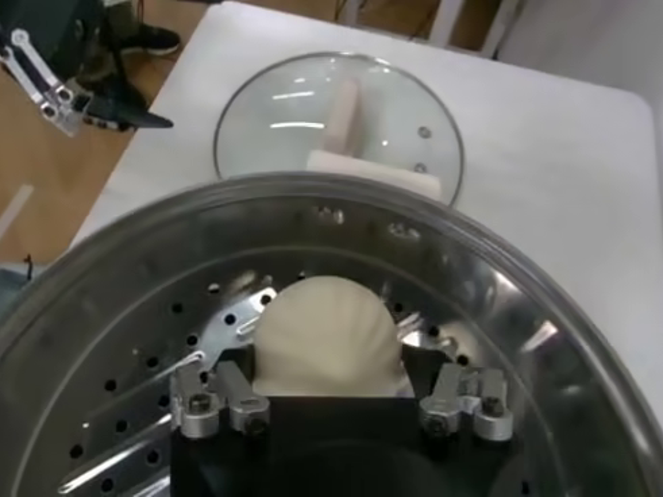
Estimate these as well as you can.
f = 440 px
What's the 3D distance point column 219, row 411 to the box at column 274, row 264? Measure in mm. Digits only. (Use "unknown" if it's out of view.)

unknown

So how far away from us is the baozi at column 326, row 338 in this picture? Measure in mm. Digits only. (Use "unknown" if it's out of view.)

225

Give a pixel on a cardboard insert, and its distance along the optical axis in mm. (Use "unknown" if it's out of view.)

unknown

